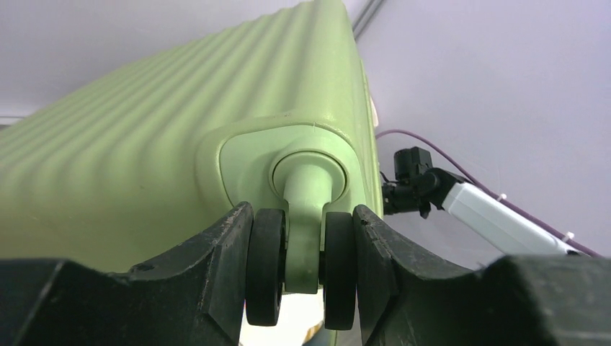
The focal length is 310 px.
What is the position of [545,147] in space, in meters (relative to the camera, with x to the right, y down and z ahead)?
(0.463, -0.053, 0.592)

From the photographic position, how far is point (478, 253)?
0.69 metres

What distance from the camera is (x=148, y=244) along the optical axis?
0.20 meters

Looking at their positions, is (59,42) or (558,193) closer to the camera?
(59,42)

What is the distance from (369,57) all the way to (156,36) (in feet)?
1.74

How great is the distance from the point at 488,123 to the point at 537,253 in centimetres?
36.0

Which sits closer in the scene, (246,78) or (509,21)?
(246,78)

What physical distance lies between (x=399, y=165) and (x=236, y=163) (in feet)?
1.61

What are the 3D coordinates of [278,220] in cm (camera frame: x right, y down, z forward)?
(-1.1, 1.9, 12.9)

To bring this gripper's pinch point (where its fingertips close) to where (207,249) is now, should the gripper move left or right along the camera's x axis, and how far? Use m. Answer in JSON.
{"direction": "left", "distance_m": 0.025}

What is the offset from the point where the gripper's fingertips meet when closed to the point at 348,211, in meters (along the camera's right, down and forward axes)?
(0.025, 0.001, 0.016)

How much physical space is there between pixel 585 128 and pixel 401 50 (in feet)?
1.36

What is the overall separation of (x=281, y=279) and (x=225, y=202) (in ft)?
0.20

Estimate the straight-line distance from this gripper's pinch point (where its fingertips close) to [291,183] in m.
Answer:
0.01

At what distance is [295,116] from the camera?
0.558 ft

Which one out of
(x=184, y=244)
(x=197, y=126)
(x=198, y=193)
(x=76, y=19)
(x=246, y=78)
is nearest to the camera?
(x=184, y=244)

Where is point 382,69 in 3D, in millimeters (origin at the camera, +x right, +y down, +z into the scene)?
(205, -280, 825)

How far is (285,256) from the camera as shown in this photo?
0.427ft

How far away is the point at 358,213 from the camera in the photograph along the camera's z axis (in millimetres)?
129

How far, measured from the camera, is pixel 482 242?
0.69m

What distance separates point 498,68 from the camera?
0.64 m

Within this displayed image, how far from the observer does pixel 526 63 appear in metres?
0.60

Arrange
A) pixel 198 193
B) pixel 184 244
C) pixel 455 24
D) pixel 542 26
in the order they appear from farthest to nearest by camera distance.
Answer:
pixel 455 24 > pixel 542 26 > pixel 198 193 > pixel 184 244

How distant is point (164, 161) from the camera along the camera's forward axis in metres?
0.18

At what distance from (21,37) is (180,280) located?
0.65m

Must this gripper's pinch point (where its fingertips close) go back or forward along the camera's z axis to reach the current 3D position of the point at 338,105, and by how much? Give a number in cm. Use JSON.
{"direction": "forward", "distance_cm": 3.8}

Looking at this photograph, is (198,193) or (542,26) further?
(542,26)
